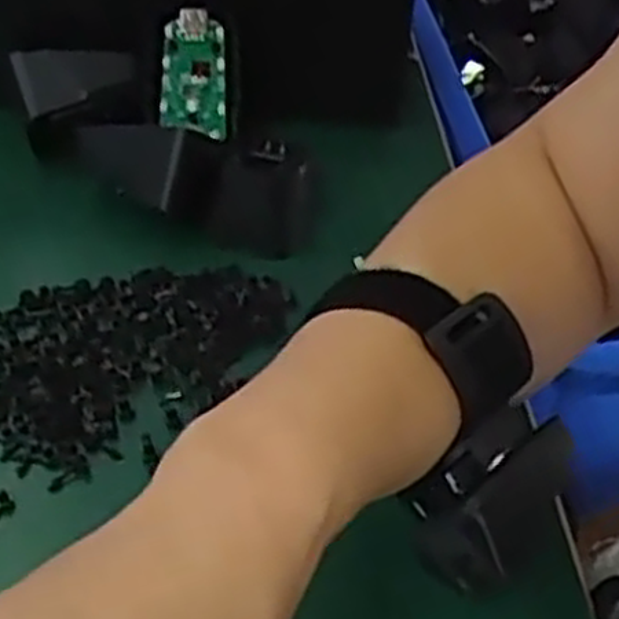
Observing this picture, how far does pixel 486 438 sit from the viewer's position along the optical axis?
1.031ft

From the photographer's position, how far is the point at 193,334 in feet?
1.436

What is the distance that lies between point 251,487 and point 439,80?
1.234ft

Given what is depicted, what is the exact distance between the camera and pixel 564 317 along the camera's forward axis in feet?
1.148

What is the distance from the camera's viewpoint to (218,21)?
1.679 ft

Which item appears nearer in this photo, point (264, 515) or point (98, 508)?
point (264, 515)

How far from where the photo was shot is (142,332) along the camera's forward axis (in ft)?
1.435

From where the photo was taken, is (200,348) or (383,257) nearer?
(383,257)

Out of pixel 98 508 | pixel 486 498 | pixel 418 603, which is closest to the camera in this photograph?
pixel 486 498

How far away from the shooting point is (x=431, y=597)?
0.336m

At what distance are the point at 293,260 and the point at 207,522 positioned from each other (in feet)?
0.806

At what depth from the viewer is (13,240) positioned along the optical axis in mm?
518

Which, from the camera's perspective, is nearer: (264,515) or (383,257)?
(264,515)

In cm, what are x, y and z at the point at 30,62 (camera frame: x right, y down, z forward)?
(-13.5, -11.9, 51.8)

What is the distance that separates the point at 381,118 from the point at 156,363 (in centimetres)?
21.3

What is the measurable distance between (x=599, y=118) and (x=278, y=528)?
188 millimetres

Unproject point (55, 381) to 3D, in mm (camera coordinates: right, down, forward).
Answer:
(-101, 29, 415)

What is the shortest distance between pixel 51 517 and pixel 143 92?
230 mm

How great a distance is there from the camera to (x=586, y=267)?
13.73 inches

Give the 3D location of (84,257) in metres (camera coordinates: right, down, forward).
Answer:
(-0.104, -0.024, 0.489)

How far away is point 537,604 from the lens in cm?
34.1

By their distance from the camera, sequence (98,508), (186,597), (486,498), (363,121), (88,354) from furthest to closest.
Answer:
(363,121), (88,354), (98,508), (486,498), (186,597)
